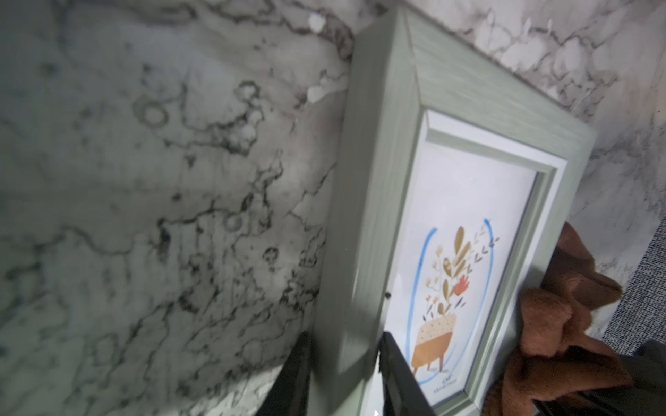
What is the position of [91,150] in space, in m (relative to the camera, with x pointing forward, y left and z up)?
(0.051, 0.054, 0.012)

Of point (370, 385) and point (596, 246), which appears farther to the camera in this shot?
point (596, 246)

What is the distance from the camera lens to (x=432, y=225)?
99 mm

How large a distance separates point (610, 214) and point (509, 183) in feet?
0.741

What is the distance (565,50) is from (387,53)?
122mm

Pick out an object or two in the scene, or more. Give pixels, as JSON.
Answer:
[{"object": "glass", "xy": [459, 201]}]

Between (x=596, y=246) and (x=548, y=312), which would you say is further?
(x=596, y=246)

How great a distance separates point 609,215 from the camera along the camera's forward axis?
23.7 centimetres

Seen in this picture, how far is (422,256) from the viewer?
0.102 meters

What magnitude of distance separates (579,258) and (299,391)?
0.707 ft

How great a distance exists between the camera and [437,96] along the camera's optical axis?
72 millimetres

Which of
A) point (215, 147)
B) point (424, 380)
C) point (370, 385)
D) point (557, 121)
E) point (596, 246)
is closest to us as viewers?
point (215, 147)

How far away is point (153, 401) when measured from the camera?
0.241 feet

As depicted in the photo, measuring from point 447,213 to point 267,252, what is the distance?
0.249 feet

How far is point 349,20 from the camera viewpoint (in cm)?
6.7

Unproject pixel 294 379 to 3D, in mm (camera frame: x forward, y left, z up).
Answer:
(70, 13, -48)

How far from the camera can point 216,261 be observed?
0.070m

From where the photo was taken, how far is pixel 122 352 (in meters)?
0.065
